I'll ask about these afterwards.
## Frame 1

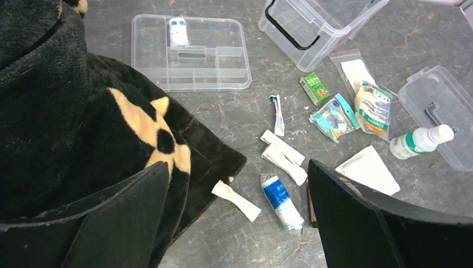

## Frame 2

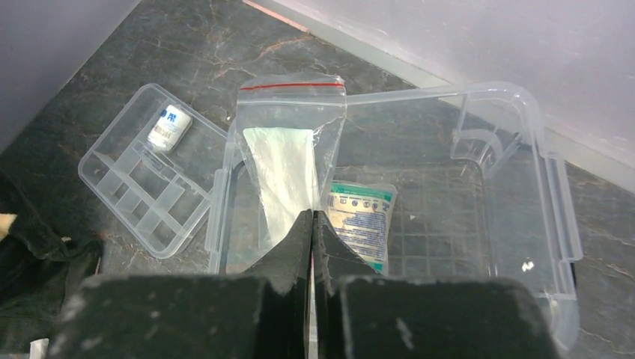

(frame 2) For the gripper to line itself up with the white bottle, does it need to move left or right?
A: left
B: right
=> A
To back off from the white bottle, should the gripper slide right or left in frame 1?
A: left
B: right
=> A
